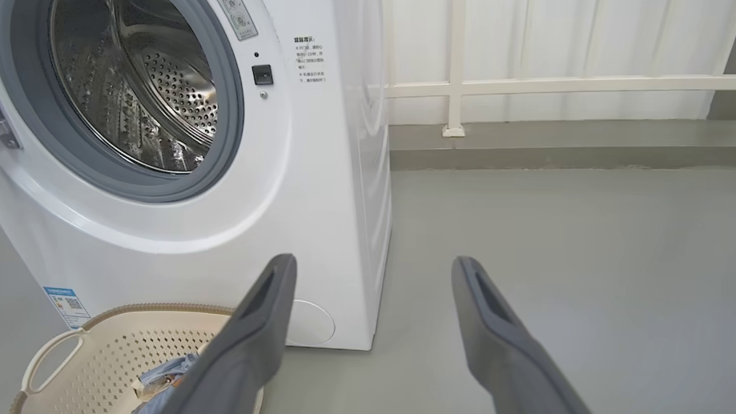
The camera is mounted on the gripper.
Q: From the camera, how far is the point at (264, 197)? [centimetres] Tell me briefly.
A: The point at (264, 197) sits about 51.2cm away.
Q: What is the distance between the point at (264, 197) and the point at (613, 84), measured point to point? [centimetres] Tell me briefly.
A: Roughly 103.7cm.
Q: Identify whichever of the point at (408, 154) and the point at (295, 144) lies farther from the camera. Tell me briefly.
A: The farther one is the point at (408, 154).
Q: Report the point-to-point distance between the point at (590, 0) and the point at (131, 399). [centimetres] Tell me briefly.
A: Approximately 133.8cm.
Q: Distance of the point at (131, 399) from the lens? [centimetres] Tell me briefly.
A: 60.9cm.
